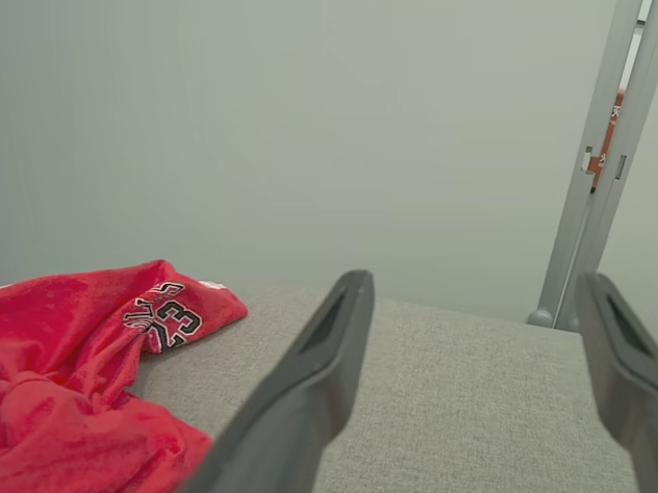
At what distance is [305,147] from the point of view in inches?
30.38

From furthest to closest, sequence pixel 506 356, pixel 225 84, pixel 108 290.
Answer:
pixel 225 84 > pixel 506 356 > pixel 108 290

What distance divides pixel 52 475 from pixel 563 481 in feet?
0.818

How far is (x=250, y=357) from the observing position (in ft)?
1.275

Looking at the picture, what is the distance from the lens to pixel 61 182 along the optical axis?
90.5cm

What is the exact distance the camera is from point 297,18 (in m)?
0.714

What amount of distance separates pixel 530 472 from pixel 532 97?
20.85 inches

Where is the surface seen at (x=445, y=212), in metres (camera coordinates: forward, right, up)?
(0.742, 0.170, 0.052)

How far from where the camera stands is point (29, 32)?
83.0cm

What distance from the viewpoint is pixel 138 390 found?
14.11 inches

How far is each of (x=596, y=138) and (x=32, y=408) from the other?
2.200 ft

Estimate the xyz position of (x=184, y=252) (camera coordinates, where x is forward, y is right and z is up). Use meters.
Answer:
(0.887, -0.222, -0.009)

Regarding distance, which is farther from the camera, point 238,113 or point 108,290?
point 238,113

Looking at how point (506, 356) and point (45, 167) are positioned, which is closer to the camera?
point (506, 356)

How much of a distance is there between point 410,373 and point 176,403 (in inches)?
6.05

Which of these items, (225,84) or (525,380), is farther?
(225,84)

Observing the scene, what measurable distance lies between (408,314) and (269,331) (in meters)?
0.125

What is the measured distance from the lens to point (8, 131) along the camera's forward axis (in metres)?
0.898

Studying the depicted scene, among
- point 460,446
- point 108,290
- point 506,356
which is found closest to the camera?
point 460,446

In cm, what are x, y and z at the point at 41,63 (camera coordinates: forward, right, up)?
(84.3, -40.5, 26.3)

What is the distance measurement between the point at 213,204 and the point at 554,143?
0.518m

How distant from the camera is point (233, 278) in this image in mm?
877

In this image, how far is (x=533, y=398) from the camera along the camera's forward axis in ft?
1.120
